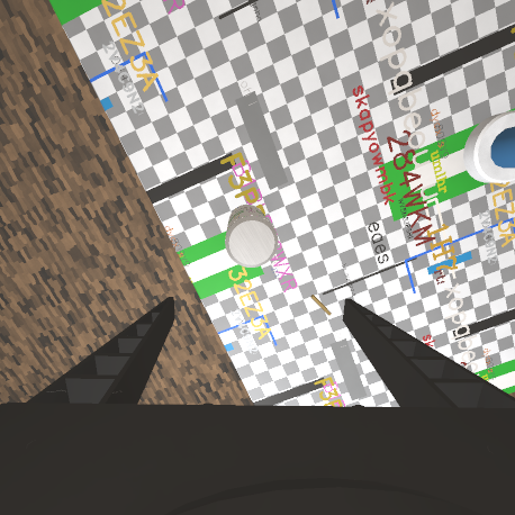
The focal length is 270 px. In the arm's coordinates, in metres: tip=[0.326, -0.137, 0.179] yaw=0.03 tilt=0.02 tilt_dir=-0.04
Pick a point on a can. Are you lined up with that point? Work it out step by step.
Can: pixel (250, 237)
Where the gripper would land: (248, 248)
Gap right in the image ≈ 0.002 m
Gap up in the image ≈ 0.010 m
Image right, in the arm's axes = (cos(yaw), sin(yaw)) = (cos(0.03), sin(0.03)) = (1.000, 0.030)
Image up, in the arm's axes = (-sin(yaw), cos(yaw)) = (-0.030, 1.000)
Move = gap right × image right + gap up × image up = 0.002 × (1.000, 0.030) + 0.010 × (-0.030, 1.000) = (0.002, 0.010) m
New position = tip + move = (0.326, -0.137) + (0.002, 0.010) = (0.328, -0.127) m
Distance to move = √(0.002² + 0.010²) = 0.010 m
Lined up (within 0.02 m)? 0.010 < 0.02, so yes
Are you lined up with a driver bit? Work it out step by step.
Driver bit: pixel (321, 305)
Where the gripper would land: (248, 248)
Gap right in the image ≈ 0.122 m
Gap up in the image ≈ -0.125 m
Image right, in the arm's axes = (cos(yaw), sin(yaw)) = (cos(0.03), sin(0.03)) = (1.000, 0.030)
Image up, in the arm's axes = (-sin(yaw), cos(yaw)) = (-0.030, 1.000)
Move = gap right × image right + gap up × image up = 0.122 × (1.000, 0.030) + (-0.125) × (-0.030, 1.000) = (0.126, -0.121) m
New position = tip + move = (0.326, -0.137) + (0.126, -0.121) = (0.452, -0.258) m
Distance to move = √(0.126² + (-0.121)²) = 0.175 m
Lined up (within 0.02 m)? 0.175 ≥ 0.02, so no
